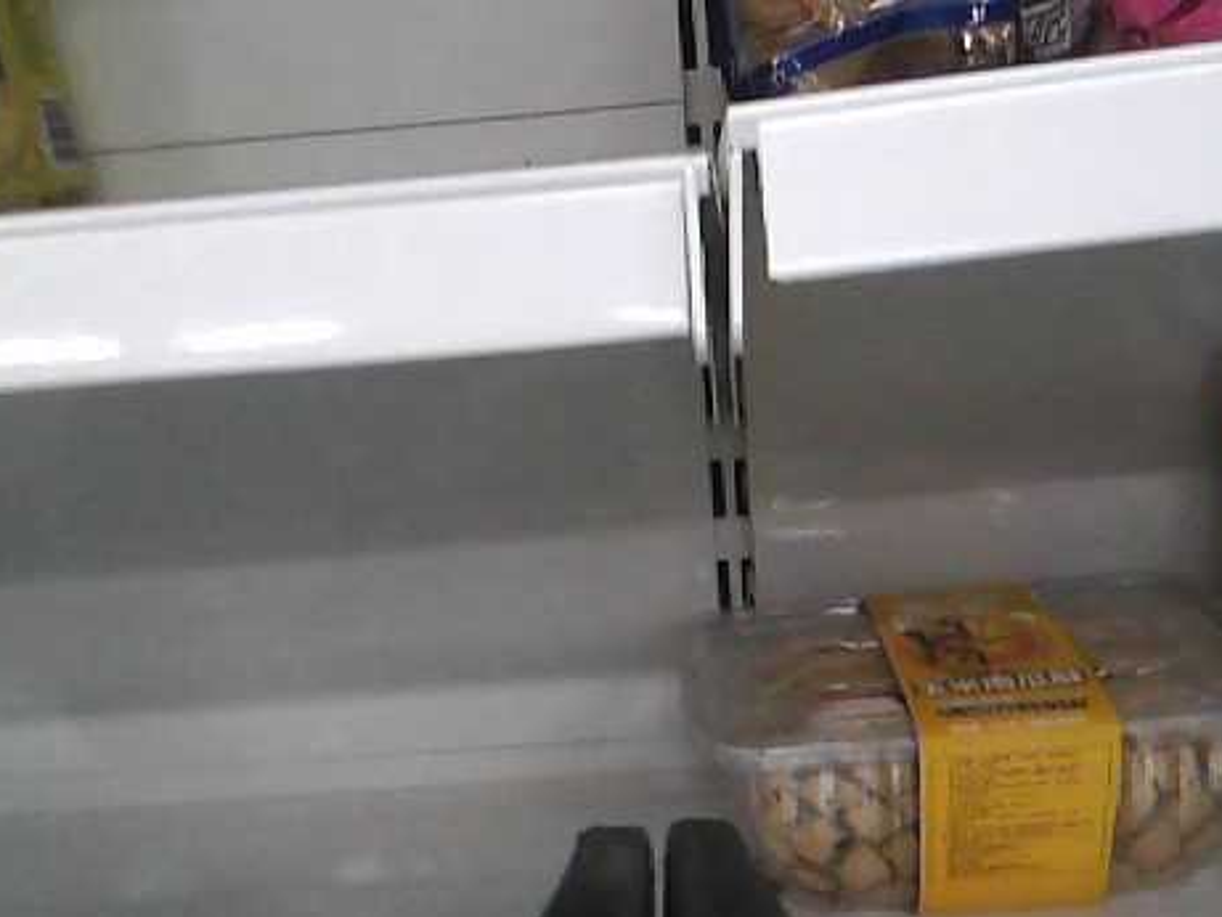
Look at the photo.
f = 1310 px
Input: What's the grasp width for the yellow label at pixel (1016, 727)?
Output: Somewhere near 7.1 centimetres.
